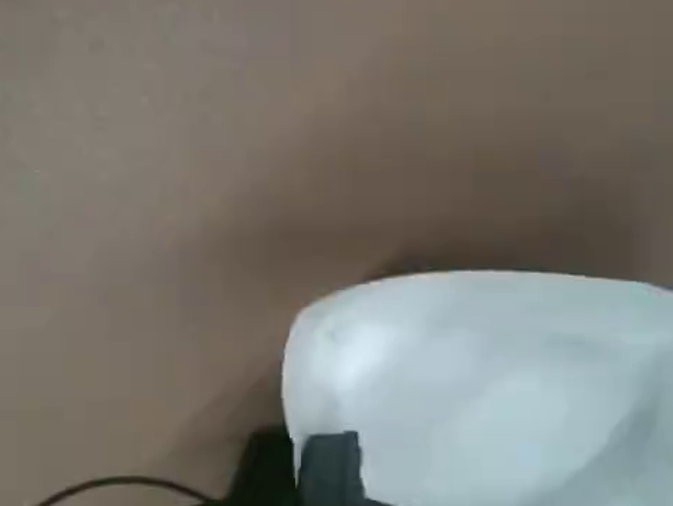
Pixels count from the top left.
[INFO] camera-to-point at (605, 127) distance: 0.164 m
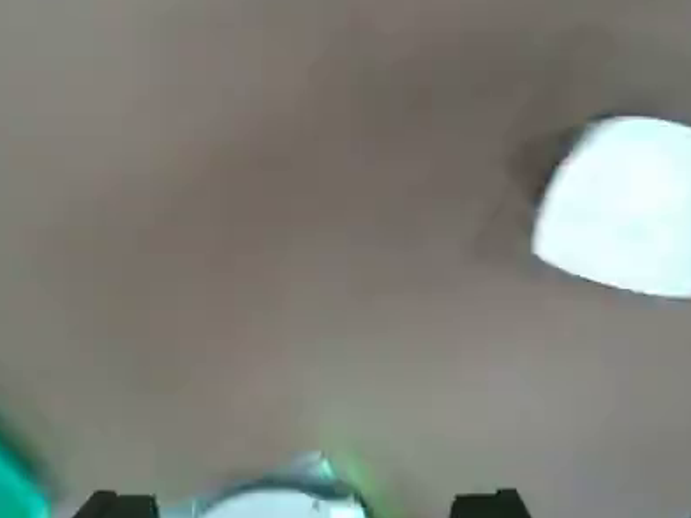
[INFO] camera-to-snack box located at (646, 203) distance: 0.459 m
